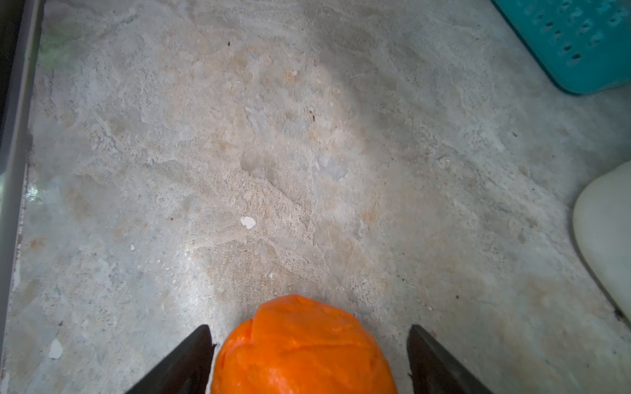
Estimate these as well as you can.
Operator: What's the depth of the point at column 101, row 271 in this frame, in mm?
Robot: Roughly 126 mm.
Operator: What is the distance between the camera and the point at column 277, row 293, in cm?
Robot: About 12.4 cm.
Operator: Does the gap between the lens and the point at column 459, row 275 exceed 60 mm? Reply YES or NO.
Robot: YES
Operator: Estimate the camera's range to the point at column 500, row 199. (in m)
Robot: 0.146 m from the camera.
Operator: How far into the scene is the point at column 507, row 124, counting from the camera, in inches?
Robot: Its depth is about 6.4 in.
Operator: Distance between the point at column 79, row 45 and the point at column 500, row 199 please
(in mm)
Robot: 332 mm or so.
